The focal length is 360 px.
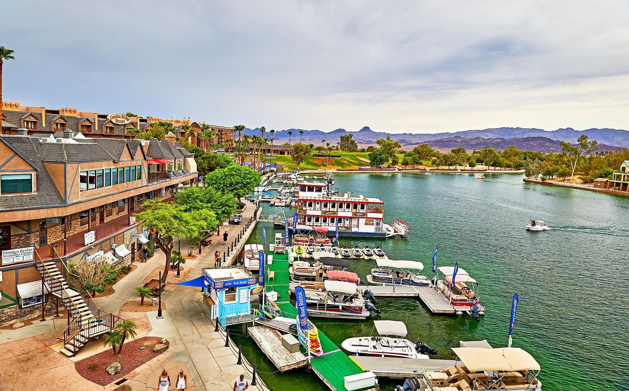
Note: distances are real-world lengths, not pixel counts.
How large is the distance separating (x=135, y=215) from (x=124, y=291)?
25.0ft

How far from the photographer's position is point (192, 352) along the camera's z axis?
22516mm

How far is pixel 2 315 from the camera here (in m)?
23.9

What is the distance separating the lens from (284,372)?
24.0 metres

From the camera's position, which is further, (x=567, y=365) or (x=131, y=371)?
(x=567, y=365)

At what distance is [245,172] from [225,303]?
158 ft

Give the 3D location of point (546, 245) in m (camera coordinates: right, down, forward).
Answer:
(41.98, 9.01, 65.50)

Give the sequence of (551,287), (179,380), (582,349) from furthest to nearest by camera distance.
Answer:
(551,287) → (582,349) → (179,380)

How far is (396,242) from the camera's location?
6206 centimetres

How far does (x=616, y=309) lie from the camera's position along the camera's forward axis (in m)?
39.3

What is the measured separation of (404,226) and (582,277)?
2749cm

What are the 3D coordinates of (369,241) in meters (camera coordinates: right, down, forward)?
(9.33, 7.84, 61.88)

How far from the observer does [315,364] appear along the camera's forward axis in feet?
78.7

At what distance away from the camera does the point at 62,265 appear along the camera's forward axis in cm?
2662

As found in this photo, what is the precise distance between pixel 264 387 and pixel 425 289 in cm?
2514

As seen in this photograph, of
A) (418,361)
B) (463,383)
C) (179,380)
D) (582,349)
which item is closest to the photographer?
(179,380)

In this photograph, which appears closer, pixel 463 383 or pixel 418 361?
pixel 463 383

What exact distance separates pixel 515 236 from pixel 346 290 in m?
52.5

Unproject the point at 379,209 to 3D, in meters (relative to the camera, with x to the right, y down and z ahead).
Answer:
(11.54, 2.49, 64.38)

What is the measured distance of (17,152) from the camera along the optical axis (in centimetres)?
2441

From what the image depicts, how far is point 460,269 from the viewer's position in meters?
42.9

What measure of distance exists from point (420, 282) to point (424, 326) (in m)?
8.91

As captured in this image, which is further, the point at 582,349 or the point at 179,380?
the point at 582,349
